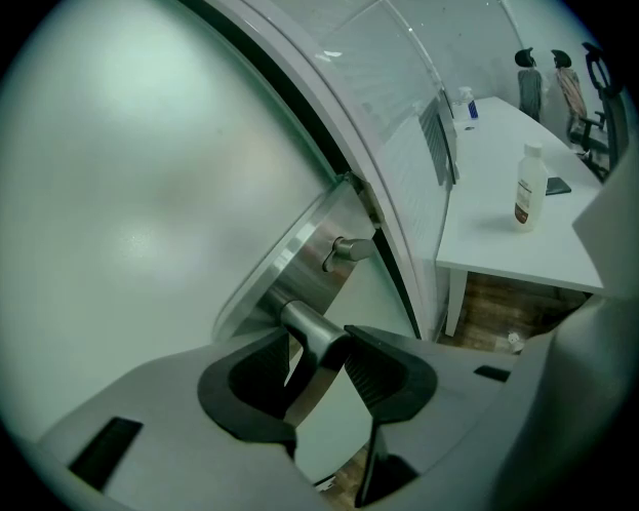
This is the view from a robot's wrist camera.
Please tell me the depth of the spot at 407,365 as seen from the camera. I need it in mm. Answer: ~56 mm.
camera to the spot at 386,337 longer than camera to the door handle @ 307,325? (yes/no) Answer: No.
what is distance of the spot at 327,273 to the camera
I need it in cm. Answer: ~13.3 cm.
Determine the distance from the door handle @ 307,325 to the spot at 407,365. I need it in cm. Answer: ~6.9 cm.
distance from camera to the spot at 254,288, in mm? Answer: ~112 mm.
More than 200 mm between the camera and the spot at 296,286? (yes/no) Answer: No.
